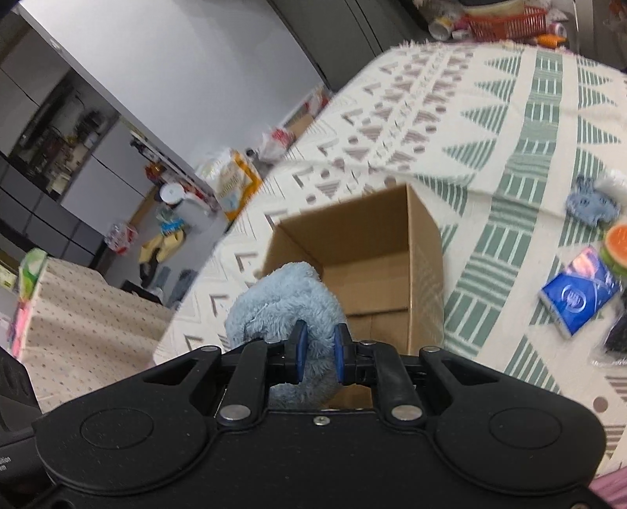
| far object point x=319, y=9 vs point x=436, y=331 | Point x=319, y=9 |
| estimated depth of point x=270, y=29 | 117.3cm |
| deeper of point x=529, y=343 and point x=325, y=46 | Point x=325, y=46 |
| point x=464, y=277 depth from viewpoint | 25.9cm |
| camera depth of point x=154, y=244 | 166.1cm |
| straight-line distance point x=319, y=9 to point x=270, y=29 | 30.4cm |
